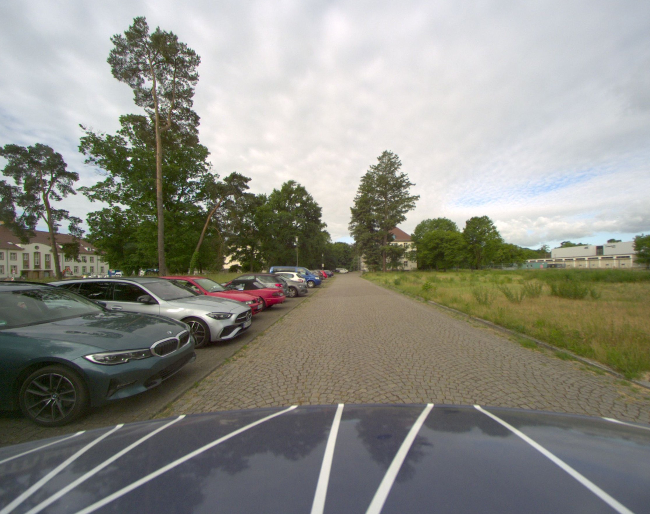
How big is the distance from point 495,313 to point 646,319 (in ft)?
11.4

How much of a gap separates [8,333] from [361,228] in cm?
6165

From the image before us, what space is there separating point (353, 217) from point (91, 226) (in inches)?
2324

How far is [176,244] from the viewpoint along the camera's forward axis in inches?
1785

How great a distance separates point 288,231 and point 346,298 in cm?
5770

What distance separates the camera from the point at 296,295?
51.0 ft

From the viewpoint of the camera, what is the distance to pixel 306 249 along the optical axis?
7326 centimetres

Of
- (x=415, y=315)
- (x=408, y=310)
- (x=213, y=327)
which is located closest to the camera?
(x=213, y=327)

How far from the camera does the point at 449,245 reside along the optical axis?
6104cm

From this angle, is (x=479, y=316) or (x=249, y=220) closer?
(x=479, y=316)

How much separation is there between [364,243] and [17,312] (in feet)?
210

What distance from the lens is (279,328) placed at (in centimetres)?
803

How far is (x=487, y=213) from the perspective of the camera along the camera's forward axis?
167 feet

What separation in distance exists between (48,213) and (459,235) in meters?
76.2

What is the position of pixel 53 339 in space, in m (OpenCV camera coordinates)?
(-3.15, 0.97, 3.27)

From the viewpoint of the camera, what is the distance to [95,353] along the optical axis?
308 centimetres

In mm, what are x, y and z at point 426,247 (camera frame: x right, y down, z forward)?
(27492, -2341, 68895)

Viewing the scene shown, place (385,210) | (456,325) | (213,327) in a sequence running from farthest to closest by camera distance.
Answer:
(385,210) → (456,325) → (213,327)

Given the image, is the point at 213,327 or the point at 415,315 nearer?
the point at 213,327

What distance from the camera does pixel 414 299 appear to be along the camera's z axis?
535 inches

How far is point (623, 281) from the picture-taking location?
14427 millimetres

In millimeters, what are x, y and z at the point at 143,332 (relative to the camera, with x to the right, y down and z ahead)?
(-2591, 1097, 3953)

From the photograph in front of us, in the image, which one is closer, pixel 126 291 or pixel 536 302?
pixel 126 291
